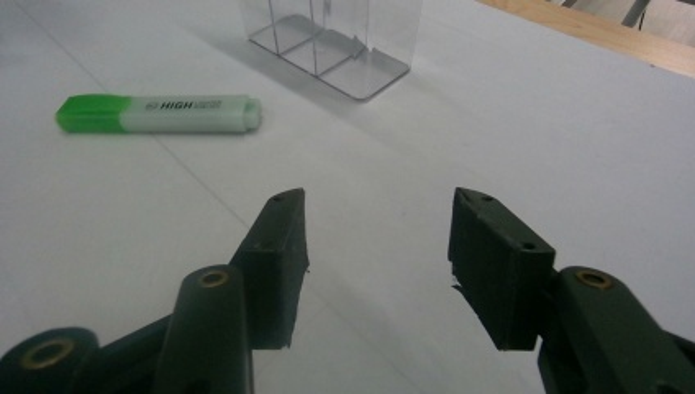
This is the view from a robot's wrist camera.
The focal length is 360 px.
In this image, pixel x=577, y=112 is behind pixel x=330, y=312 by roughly 8 centimeters.
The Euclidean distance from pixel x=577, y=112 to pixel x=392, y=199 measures 15 centimeters.
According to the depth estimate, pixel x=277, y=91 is 25 centimeters from the camera.
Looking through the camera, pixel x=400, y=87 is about 25 centimeters away.
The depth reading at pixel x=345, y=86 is 24 centimeters.
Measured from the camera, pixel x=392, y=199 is 19 centimeters away.
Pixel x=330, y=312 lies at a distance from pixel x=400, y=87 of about 16 centimeters.
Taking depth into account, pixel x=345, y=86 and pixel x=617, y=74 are 20 centimeters apart.
